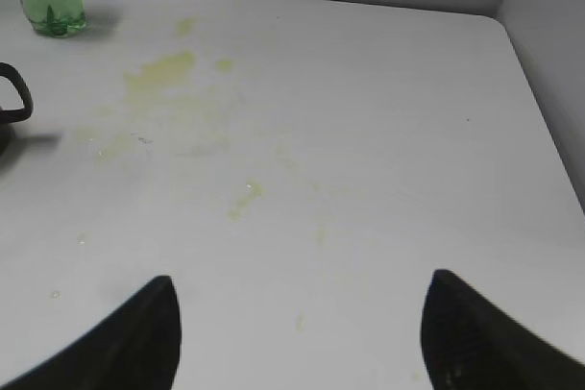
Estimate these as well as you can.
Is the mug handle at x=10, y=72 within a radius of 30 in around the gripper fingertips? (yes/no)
yes
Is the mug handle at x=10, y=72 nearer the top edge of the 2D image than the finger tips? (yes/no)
yes
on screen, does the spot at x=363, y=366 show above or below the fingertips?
below
